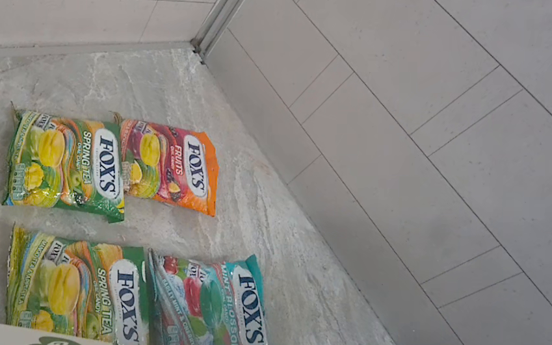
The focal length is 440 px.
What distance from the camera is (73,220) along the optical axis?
481 mm

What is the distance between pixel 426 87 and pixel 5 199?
588 millimetres

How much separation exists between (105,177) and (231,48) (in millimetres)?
429

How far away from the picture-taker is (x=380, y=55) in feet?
2.413

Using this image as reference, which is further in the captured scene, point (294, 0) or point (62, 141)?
point (294, 0)

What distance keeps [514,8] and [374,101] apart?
0.186 meters

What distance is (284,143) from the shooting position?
84.5 centimetres

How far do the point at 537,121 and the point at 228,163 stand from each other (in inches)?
15.11

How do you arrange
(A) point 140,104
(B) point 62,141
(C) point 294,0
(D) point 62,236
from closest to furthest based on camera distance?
1. (D) point 62,236
2. (B) point 62,141
3. (A) point 140,104
4. (C) point 294,0

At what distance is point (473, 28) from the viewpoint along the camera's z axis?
67.3 cm

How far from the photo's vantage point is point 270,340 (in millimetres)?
584

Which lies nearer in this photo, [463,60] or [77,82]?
[77,82]

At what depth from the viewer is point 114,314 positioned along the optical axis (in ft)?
1.486

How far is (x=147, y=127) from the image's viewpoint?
2.016ft

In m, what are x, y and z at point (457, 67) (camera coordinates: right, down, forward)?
(0.223, -0.129, 0.691)

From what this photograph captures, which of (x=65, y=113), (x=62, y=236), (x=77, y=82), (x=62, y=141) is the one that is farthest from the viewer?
(x=77, y=82)

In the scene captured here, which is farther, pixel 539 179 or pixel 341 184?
pixel 341 184

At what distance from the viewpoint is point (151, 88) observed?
0.707 metres

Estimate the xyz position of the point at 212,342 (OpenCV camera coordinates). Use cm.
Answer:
(-7.7, 18.9, 51.9)

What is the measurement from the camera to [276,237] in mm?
696

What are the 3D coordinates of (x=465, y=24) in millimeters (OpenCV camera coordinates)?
(227, -179, 676)

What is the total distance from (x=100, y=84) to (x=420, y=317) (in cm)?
60.1

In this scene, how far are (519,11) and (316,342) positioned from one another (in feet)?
1.491
